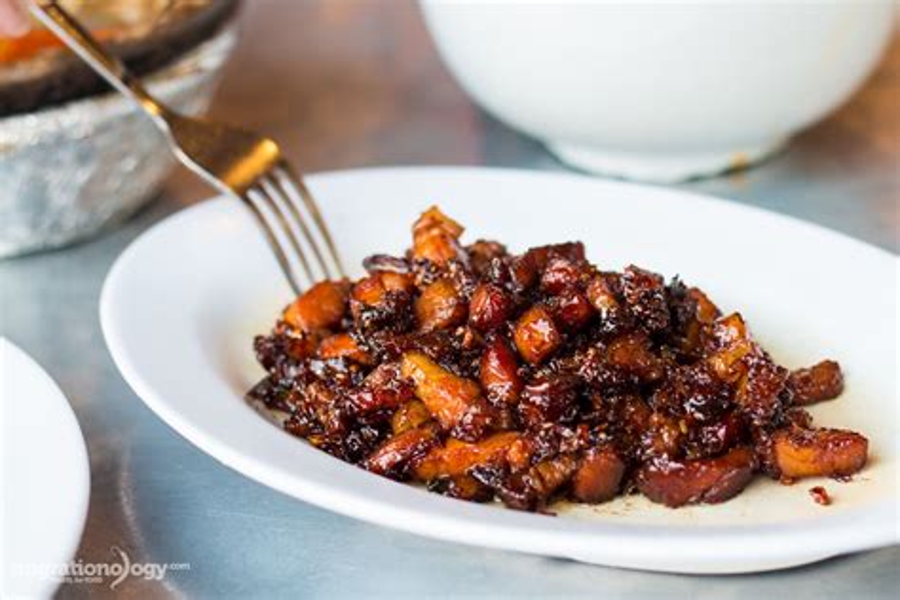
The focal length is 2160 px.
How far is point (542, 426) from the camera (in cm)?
57.2
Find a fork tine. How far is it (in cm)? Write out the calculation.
Pixel: (310, 207)
Endpoints: (280, 162), (346, 276)
Size in pixels = √((346 - 280)² + (276 - 162)²) = 132 px
Actual size ≈ 4.4 cm
Depth = focal length × actual size / size in pixels = 2160 × 4.4 / 132 = 72.0 cm
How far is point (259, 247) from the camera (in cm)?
70.3
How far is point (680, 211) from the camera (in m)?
0.707
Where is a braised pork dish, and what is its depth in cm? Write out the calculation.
Pixel: (540, 378)
Endpoints: (255, 344), (864, 441)
Size in pixels = √((864 - 255)² + (441 - 344)²) = 617 px
Actual size ≈ 16.8 cm
Depth = focal length × actual size / size in pixels = 2160 × 16.8 / 617 = 58.8 cm
